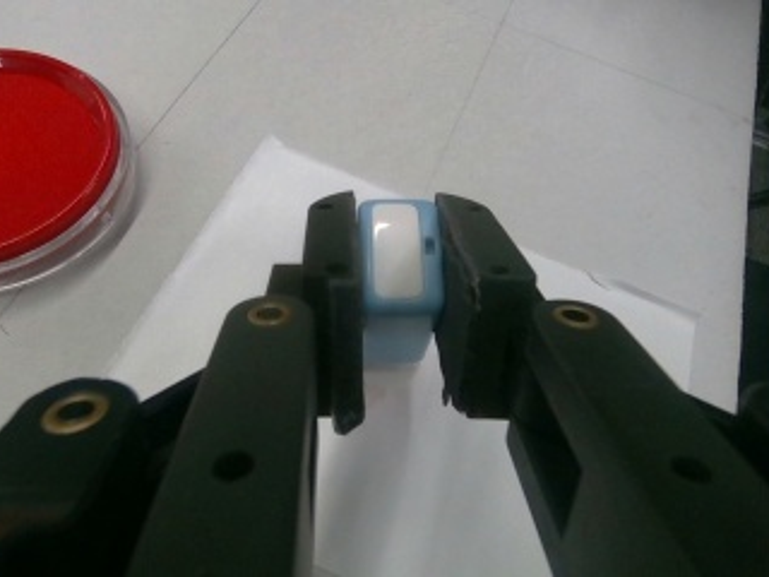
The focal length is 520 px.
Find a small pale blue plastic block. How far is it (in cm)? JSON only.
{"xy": [397, 222], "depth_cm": 10.5}
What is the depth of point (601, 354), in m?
0.071
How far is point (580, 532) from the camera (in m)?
0.063
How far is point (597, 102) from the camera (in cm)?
20.3
